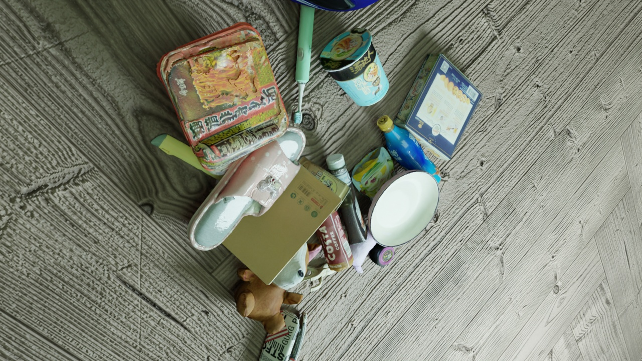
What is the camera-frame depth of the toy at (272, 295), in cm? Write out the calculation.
Edge pixels: (238, 312), (319, 244)
Actual size across the view ≈ 20.6 cm
Apparent size = √((319 - 238)² + (312 - 244)²) = 106 px
Focal length ≈ 460 px
Distance = focal length × actual size / apparent size = 460 × 20.6 / 106 = 89.4 cm
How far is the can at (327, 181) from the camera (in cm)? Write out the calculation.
Edge pixels: (302, 156), (347, 194)
Actual size across the view ≈ 11.3 cm
Apparent size = √((347 - 302)² + (194 - 156)²) = 59 px
Distance = focal length × actual size / apparent size = 460 × 11.3 / 59 = 88.1 cm
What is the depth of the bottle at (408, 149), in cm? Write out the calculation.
Edge pixels: (389, 117), (437, 182)
Actual size across the view ≈ 18.1 cm
Apparent size = √((437 - 389)² + (182 - 117)²) = 81 px
Distance = focal length × actual size / apparent size = 460 × 18.1 / 81 = 102.8 cm
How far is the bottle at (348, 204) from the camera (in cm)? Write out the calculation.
Edge pixels: (333, 153), (359, 243)
Actual size across the view ≈ 19.5 cm
Apparent size = √((359 - 333)² + (243 - 153)²) = 94 px
Distance = focal length × actual size / apparent size = 460 × 19.5 / 94 = 95.4 cm
